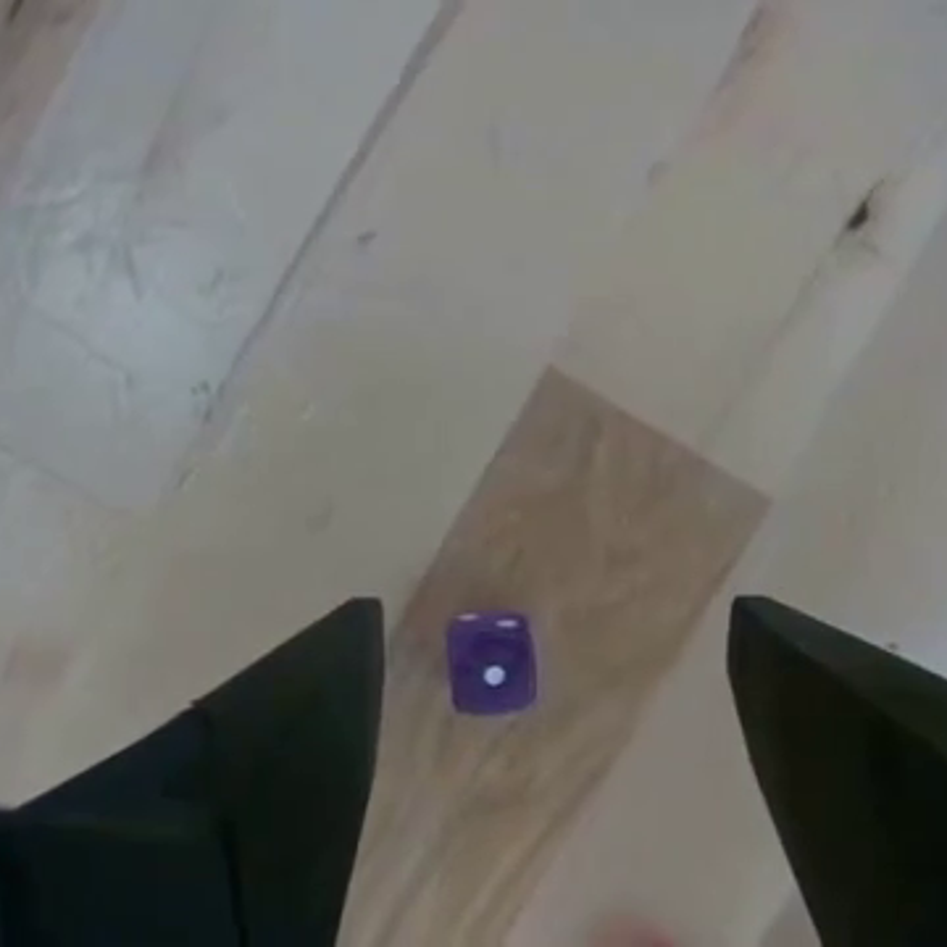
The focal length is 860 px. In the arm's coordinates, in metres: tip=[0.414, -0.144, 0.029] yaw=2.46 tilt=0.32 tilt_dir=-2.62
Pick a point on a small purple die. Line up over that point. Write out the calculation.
Small purple die: pixel (493, 656)
Spot straight below the gripper: (526, 584)
Error right in the image ≈ -0.006 m
Error up in the image ≈ -0.010 m
Image right, in the arm's axes = (cos(yaw), sin(yaw)) = (cos(2.46), sin(2.46)) = (-0.777, 0.630)
Image up, in the arm's axes = (-sin(yaw), cos(yaw)) = (-0.630, -0.777)
Move = error right × image right + error up × image up = -0.006 × (-0.777, 0.630) + (-0.010) × (-0.630, -0.777) = (0.011, 0.004) m
Goal = tip + move = (0.414, -0.144) + (0.011, 0.004) = (0.425, -0.140) m
Distance to move = √(0.011² + 0.004²) = 0.012 m
Lined up before the move (within 0.02 m)? 0.012 < 0.02, so yes
